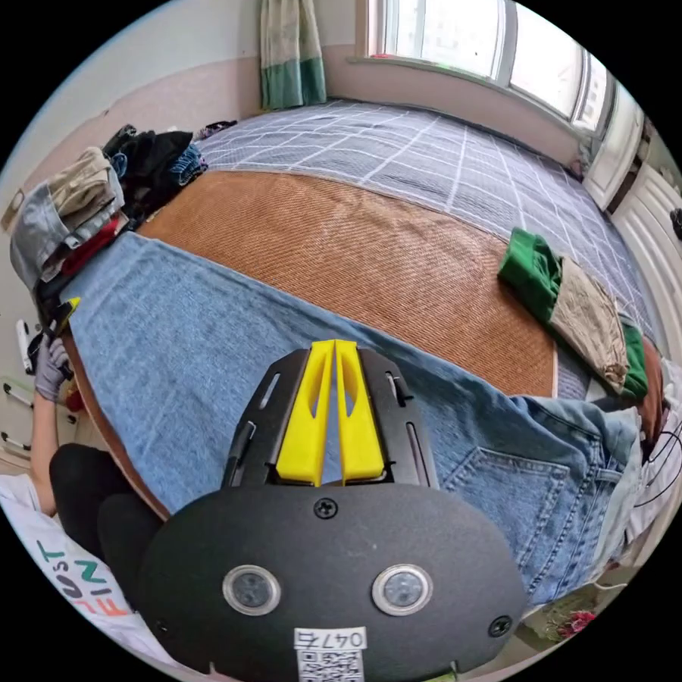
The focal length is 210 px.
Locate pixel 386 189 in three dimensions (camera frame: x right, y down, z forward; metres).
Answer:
(0.110, -0.369, 0.440)

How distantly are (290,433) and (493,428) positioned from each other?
25.0cm

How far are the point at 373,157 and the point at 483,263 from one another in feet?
1.616

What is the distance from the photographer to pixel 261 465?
59mm

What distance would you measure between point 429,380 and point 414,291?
0.476 feet

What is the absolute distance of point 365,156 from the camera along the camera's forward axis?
52.9 centimetres

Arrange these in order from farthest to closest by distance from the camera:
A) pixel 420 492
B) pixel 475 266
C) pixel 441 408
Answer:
pixel 475 266, pixel 441 408, pixel 420 492

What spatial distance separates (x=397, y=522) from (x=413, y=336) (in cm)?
26.3

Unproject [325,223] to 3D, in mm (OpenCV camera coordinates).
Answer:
(-31, -229, 385)

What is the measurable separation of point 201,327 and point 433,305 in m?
0.347

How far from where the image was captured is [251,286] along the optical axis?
297 mm

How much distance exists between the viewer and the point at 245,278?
0.305 m

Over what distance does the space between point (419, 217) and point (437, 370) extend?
0.333 m

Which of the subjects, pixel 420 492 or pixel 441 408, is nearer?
pixel 420 492

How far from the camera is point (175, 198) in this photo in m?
0.488

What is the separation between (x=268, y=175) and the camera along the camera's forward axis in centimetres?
48.3

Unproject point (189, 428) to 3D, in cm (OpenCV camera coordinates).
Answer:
(-19.2, 10.8, 21.6)

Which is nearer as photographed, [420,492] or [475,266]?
[420,492]

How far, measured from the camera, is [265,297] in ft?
0.942

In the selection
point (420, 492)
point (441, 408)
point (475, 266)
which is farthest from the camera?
point (475, 266)

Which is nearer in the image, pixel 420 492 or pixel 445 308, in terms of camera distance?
pixel 420 492

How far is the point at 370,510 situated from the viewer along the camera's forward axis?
44 mm

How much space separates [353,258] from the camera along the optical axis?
34.7 centimetres
